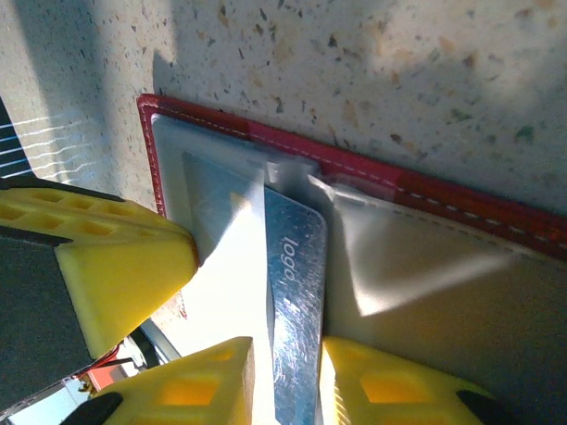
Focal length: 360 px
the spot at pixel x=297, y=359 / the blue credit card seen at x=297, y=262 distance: 3.3 centimetres
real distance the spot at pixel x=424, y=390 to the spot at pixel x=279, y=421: 7.5 centimetres
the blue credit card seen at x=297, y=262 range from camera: 8.8 centimetres
